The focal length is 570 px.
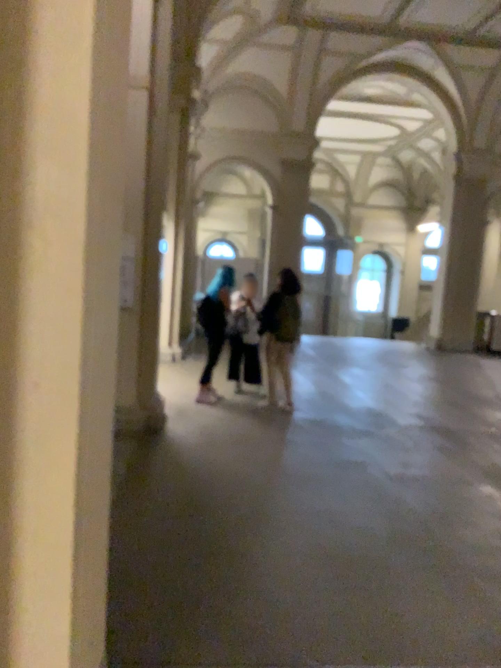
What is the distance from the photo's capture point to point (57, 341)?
4.19 ft

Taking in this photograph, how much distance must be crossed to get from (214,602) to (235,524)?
2.77ft

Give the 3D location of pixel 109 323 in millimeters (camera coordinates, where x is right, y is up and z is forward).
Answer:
(-425, 25, 1693)

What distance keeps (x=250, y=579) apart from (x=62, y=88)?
246 cm

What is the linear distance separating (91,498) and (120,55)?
122cm

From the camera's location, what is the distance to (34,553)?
1333 mm

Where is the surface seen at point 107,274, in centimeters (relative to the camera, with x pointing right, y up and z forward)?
(-41, 16, 160)

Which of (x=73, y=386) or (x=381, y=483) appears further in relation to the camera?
(x=381, y=483)

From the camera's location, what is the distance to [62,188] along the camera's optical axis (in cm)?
125

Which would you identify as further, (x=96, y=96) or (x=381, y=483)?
(x=381, y=483)

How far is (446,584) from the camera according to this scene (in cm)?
296

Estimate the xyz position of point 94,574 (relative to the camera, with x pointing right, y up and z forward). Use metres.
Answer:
(-0.47, -0.72, 1.69)

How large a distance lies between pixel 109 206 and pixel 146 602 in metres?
1.92

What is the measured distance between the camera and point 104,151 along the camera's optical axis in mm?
1413

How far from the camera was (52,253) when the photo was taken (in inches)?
49.6

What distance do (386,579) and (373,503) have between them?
1017 mm

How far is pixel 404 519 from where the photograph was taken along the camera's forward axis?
375 cm

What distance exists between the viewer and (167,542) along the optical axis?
10.5 ft

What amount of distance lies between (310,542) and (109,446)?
1.93 metres

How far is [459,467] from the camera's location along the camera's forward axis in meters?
4.84
